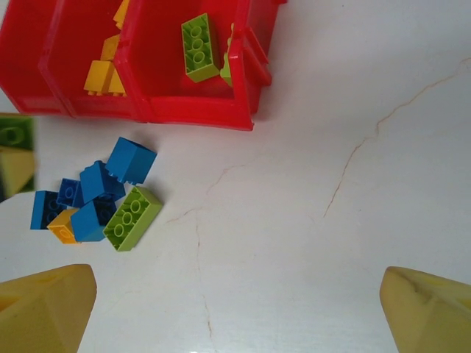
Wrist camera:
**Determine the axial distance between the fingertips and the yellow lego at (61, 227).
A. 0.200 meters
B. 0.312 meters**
A.

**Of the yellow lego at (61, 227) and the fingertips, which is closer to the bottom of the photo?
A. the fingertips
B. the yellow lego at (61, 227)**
A.

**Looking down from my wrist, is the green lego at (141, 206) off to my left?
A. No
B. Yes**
B.

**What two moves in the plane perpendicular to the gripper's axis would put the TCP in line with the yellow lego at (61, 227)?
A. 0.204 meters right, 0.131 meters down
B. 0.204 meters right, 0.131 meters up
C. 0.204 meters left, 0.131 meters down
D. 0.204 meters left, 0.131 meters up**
C.

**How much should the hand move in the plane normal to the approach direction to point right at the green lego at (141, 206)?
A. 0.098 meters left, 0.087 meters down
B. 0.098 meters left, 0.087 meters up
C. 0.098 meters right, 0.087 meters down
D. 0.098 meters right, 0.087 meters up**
A.

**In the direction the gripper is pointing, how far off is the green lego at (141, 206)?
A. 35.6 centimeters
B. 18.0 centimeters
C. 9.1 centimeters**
B.

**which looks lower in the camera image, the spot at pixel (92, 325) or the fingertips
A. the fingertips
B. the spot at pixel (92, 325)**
B.

